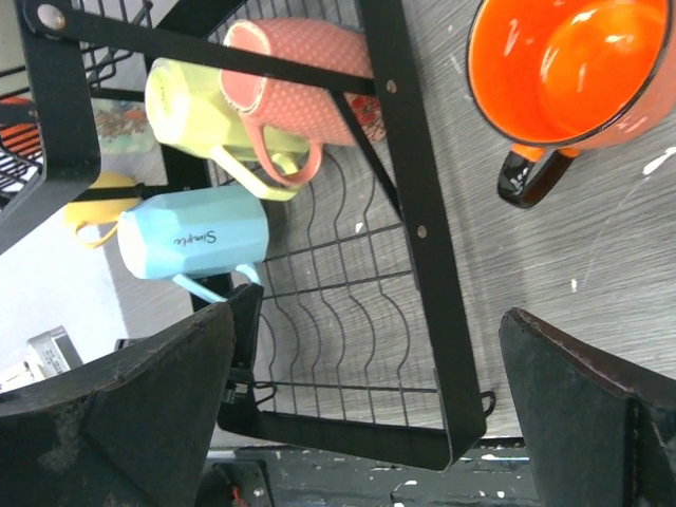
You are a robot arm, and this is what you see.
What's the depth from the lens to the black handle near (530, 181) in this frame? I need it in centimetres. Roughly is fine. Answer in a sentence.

It's about 22 centimeters away.

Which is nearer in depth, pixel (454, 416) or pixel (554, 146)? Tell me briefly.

Should be pixel (554, 146).

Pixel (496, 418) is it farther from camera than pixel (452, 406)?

Yes

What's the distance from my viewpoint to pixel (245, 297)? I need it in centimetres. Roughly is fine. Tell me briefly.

41 centimeters or so.

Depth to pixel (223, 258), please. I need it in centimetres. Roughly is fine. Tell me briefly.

Maybe 41 centimeters.

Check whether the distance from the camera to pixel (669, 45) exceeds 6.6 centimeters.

Yes

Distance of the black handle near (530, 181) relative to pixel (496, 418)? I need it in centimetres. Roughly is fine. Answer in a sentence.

It's about 19 centimeters.

